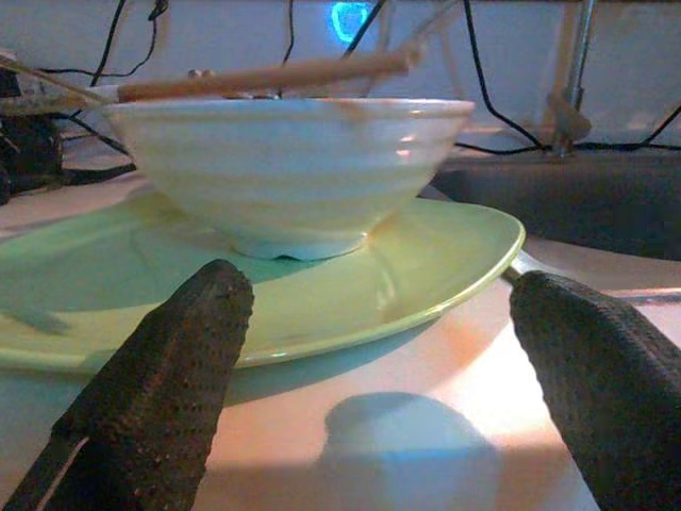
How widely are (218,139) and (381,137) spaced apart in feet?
0.18

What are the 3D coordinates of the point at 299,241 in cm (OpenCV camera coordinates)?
(-1.9, -0.8, 18.5)

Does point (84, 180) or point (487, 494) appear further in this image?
point (84, 180)

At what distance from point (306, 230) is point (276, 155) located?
4.1 centimetres

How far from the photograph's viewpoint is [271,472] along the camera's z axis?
101mm

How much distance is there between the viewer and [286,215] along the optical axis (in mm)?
168

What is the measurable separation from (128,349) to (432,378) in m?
0.09

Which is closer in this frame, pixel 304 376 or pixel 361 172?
pixel 304 376

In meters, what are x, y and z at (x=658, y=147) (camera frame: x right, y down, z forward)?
(0.449, -0.162, 0.615)

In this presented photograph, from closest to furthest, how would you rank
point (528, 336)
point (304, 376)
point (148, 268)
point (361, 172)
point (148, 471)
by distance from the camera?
point (148, 471) < point (528, 336) < point (304, 376) < point (361, 172) < point (148, 268)

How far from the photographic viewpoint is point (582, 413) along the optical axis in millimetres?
77

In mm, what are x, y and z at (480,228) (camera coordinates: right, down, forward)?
(63, -15, 202)

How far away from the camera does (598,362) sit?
0.07 meters

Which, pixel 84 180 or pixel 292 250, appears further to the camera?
pixel 84 180

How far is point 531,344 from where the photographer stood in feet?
0.32

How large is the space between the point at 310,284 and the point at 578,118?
49.4 centimetres

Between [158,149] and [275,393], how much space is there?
3.85 inches

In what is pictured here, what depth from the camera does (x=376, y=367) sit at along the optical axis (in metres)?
0.13

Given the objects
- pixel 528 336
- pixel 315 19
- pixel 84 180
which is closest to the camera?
pixel 528 336

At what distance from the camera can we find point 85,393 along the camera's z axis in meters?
0.06

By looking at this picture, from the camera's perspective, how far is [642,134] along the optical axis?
2.040ft

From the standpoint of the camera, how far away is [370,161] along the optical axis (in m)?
0.15

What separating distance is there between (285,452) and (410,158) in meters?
0.11
